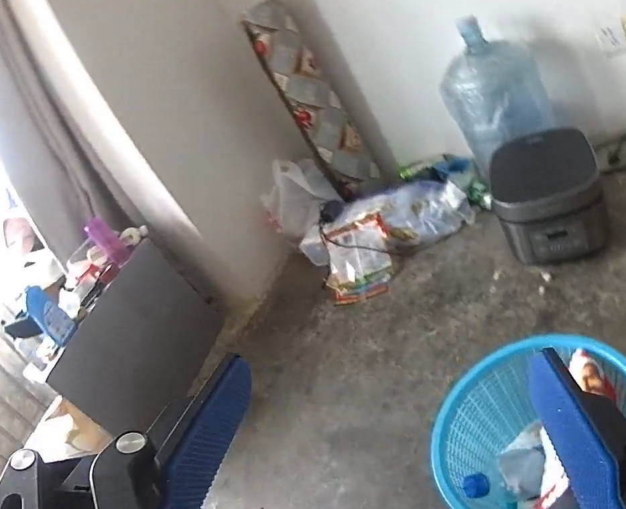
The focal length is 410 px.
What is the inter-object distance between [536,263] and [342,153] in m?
0.80

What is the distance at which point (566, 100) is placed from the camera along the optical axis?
975 mm

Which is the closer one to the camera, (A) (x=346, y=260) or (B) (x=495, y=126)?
(B) (x=495, y=126)

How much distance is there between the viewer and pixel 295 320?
1201 millimetres

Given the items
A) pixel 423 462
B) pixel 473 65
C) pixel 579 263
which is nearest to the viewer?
pixel 423 462

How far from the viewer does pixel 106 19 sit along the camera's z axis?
1.04m

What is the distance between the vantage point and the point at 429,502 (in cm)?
56.6

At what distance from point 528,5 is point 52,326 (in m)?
1.56

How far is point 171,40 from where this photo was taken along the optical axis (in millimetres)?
1215

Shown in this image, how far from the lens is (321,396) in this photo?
2.969 ft

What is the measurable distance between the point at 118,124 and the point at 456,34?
1032mm

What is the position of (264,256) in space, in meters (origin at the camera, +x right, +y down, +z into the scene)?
(-0.170, 0.007, 1.431)

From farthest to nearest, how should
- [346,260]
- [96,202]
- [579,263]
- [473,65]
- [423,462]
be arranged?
[96,202], [346,260], [473,65], [579,263], [423,462]

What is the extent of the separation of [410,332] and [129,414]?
33.32 inches

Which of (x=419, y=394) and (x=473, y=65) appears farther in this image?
(x=473, y=65)

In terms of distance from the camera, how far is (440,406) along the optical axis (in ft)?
2.30

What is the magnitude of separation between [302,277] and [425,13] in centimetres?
91.6

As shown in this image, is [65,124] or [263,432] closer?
[263,432]

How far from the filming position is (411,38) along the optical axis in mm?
1109

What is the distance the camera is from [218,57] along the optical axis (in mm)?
1347

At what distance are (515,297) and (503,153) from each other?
32.8 centimetres

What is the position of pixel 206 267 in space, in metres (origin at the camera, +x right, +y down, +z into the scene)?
(-0.373, 0.046, 1.401)

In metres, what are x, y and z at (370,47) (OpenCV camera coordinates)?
(0.160, -0.664, 1.196)
